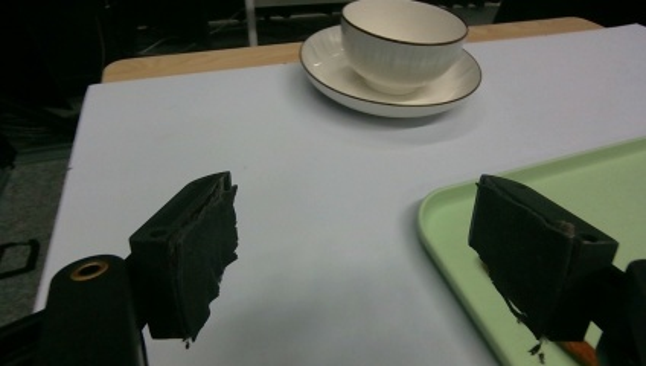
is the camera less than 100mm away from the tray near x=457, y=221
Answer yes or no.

no

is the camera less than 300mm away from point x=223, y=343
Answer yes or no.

yes

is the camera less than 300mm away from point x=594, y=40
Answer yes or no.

no

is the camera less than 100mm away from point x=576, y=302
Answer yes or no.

yes

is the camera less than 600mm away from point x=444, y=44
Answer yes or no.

yes

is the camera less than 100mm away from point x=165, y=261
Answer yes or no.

yes

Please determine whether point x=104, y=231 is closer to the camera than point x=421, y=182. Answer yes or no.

yes

